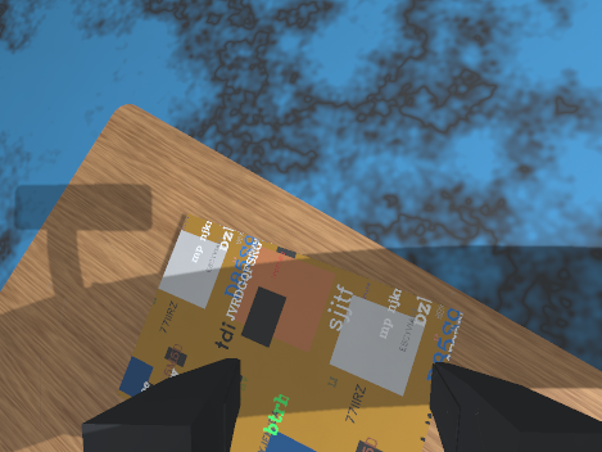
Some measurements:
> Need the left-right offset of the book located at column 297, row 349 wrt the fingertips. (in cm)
Measured left/right from the fingertips, the book located at column 297, row 349 sits 1.6 cm to the left.
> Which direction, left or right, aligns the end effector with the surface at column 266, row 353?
With respect to the fingers, the surface at column 266, row 353 is located on the left.
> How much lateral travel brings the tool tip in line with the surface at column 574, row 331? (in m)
The TCP must translate sideways to align with the surface at column 574, row 331, by 0.130 m to the right.
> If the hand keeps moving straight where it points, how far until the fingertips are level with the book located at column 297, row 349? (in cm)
The along-axis distance from the fingertips to the book located at column 297, row 349 works out to 7.8 cm.
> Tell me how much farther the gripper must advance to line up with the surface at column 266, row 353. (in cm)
Ignoring sideways offset, the surface at column 266, row 353 is ahead of the fingertips along the tool axis by 8.1 cm.
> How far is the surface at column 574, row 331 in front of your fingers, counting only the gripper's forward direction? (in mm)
Measured along the approach axis, the fingertips are short of the surface at column 574, row 331 by 68 mm.
